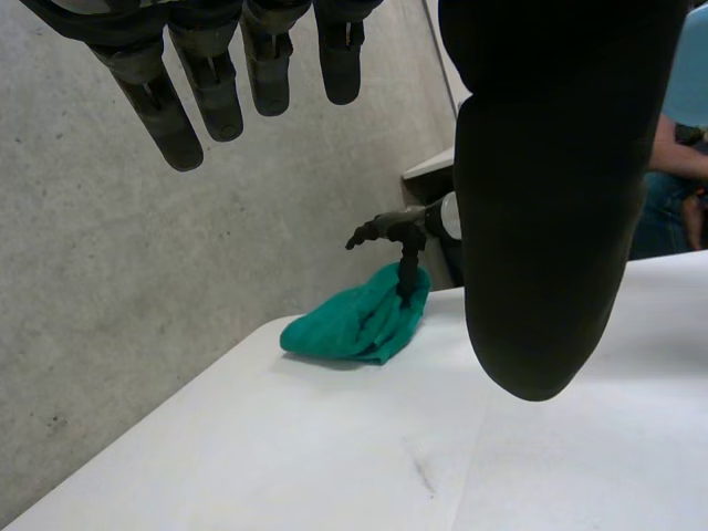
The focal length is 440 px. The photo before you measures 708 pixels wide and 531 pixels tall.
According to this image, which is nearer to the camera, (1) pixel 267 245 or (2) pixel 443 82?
(1) pixel 267 245

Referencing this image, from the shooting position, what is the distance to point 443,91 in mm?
2457

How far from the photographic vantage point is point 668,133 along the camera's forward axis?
1114mm

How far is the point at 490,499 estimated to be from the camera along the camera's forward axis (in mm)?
313

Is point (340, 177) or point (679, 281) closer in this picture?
point (679, 281)

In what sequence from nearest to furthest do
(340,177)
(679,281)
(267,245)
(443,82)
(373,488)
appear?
(373,488), (679,281), (267,245), (340,177), (443,82)

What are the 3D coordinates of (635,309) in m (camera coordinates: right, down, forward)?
(0.314, 0.045, 0.483)

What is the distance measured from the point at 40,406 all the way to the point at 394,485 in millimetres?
498

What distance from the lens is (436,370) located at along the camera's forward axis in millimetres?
509

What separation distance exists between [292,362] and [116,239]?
0.349 metres

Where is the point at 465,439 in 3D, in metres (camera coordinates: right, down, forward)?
(0.097, 0.150, 0.380)

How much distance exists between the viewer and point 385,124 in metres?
1.696

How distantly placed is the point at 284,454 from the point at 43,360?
379mm

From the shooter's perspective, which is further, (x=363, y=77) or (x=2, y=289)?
(x=363, y=77)

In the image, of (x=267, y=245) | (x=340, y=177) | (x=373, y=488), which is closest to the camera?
(x=373, y=488)

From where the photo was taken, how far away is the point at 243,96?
3.326 feet

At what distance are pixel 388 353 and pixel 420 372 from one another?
0.062 m

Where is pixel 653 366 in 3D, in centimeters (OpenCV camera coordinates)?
(26.6, 8.7, 38.4)

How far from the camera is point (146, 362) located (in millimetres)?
707

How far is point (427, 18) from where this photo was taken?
7.854ft

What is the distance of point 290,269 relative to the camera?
1061 millimetres

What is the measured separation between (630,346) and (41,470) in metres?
0.717

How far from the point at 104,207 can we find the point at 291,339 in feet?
1.205
